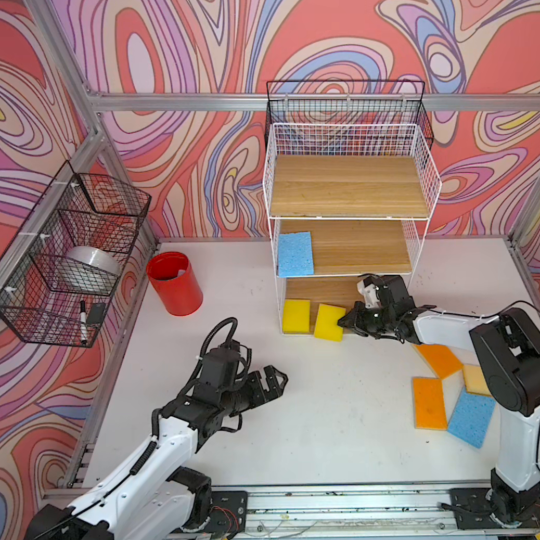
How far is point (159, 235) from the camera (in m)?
1.260
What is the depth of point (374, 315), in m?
0.872
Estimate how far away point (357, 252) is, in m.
0.861
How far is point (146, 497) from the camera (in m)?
0.492
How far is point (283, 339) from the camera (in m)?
1.002
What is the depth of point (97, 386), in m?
0.959
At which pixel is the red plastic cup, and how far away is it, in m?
(174, 280), 0.940 m
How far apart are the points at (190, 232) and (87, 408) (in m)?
0.588
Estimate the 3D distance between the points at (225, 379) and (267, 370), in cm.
12.1
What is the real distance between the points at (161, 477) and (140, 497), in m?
0.043
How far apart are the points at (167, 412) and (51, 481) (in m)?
0.421
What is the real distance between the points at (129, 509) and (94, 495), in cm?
4.3
